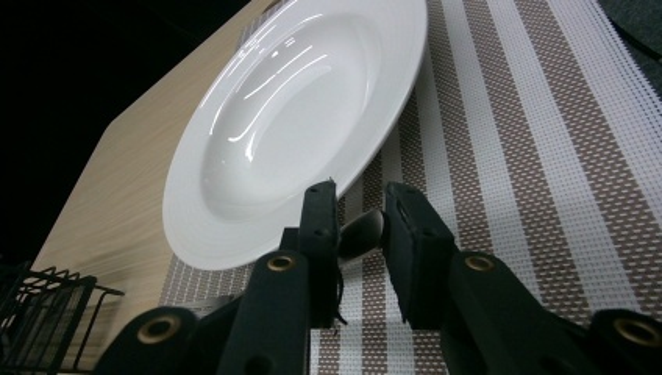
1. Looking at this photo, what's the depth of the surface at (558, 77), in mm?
139 mm
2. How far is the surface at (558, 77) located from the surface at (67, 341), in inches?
14.3 in
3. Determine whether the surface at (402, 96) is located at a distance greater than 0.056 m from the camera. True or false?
True
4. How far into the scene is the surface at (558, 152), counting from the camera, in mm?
126 mm
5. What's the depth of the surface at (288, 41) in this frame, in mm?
260 mm
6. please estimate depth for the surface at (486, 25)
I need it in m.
0.175 m
